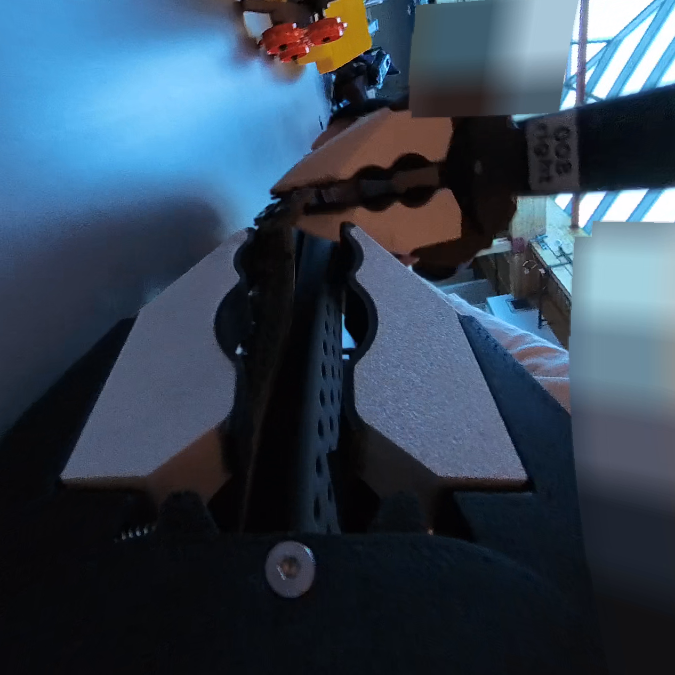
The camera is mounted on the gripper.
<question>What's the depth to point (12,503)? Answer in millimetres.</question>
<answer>About 62 mm</answer>
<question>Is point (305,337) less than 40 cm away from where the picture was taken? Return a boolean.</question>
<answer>True</answer>
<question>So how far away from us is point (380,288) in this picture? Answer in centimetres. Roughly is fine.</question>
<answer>About 10 cm</answer>
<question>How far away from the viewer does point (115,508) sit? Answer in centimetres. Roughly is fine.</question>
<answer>About 6 cm</answer>
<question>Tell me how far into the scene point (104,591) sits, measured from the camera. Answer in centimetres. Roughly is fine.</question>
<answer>About 5 cm</answer>
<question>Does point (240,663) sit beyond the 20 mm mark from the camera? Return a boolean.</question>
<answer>True</answer>
